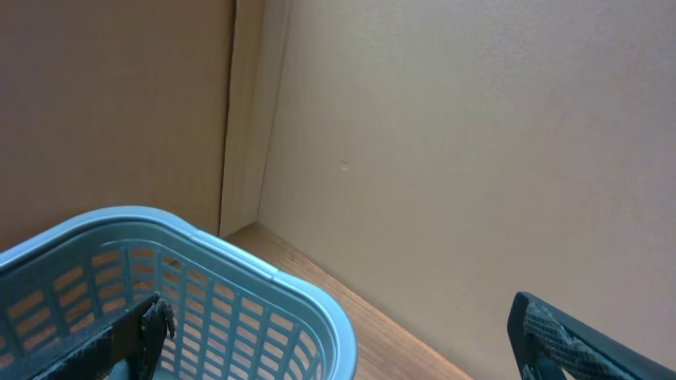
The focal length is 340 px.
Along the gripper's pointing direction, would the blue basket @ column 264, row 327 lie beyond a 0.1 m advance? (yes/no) yes
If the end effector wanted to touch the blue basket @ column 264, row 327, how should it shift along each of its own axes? left 0.077 m, down 0.213 m and forward 0.187 m
